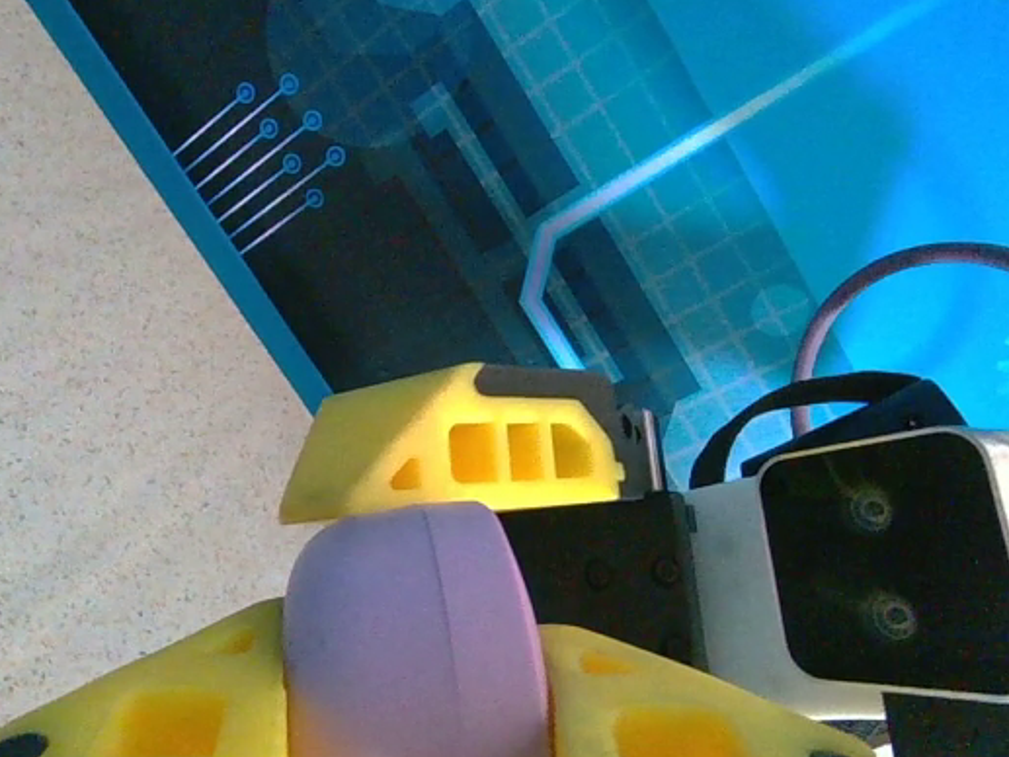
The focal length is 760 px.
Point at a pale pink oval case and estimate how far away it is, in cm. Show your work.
Position in the image: (412, 648)
Edge pixels: (288, 689), (543, 675)
Apparent size = sqrt((543 - 288)^2 + (689 - 675)^2) = 255 px
Physical size ≈ 2.5 cm
Depth = focal length * physical size / apparent size = 760 * 2.5 / 255 = 7.5 cm
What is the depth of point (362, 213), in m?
0.678
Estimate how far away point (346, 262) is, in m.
0.698
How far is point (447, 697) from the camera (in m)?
0.070
